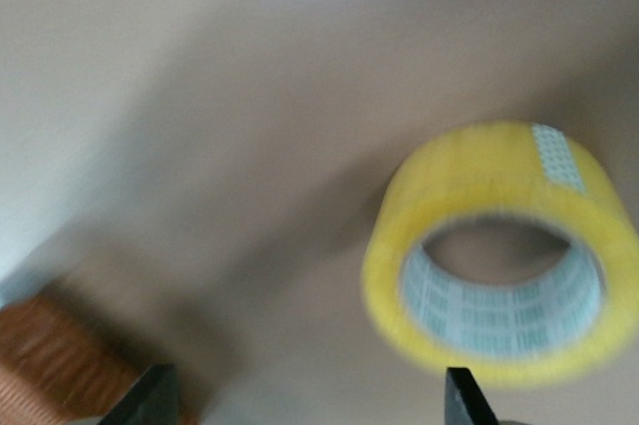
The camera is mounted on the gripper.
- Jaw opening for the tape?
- 110 millimeters.
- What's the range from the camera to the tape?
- 209 millimeters.
